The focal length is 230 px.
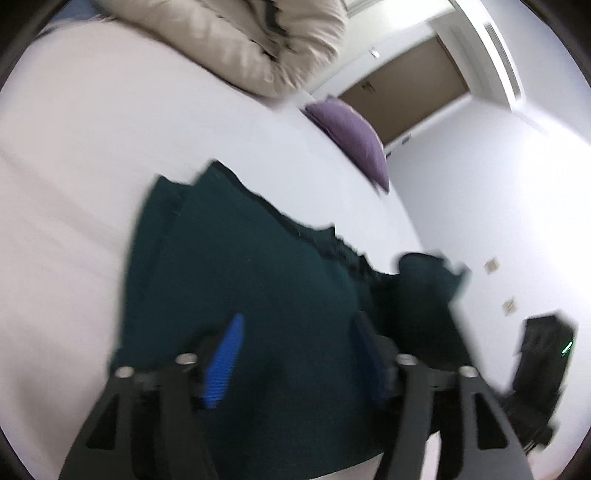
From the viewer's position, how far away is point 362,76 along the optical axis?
77.56 inches

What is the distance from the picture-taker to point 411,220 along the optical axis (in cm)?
188.1

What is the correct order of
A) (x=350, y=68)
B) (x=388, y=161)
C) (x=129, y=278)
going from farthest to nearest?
(x=388, y=161)
(x=350, y=68)
(x=129, y=278)

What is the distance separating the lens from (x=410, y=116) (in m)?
2.198

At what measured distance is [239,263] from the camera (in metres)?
0.184

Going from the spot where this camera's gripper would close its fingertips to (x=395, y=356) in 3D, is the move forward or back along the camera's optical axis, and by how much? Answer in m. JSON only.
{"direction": "back", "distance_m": 0.055}

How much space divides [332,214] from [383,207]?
0.435 meters

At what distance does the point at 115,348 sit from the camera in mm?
93

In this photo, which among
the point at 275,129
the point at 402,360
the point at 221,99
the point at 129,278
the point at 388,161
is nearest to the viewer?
the point at 402,360

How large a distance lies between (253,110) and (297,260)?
344 millimetres

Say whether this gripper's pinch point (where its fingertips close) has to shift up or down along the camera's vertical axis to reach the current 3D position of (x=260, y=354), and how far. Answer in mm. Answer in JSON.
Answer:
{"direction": "down", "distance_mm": 38}

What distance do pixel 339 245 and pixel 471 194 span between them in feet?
6.384

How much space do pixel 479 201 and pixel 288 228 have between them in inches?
78.36

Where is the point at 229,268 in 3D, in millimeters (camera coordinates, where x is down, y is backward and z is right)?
(10, -175, -52)

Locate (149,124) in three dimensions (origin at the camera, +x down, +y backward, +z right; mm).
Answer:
(-146, -183, -163)

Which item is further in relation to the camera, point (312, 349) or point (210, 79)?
point (210, 79)

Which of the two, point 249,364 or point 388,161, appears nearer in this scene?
point 249,364

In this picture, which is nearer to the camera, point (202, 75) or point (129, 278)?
point (129, 278)

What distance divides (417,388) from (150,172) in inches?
9.24

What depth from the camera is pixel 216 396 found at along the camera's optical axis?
6.4 centimetres

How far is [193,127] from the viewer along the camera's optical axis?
0.235 m

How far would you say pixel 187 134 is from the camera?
0.221 m

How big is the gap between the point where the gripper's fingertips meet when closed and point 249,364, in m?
0.055

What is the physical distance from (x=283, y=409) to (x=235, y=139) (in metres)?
0.329

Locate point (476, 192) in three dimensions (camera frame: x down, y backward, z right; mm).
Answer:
(-547, -1459, 1588)

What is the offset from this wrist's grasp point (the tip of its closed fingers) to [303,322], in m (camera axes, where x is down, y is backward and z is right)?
(0.024, -0.062, 0.007)

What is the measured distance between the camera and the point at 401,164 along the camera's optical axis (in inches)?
89.68
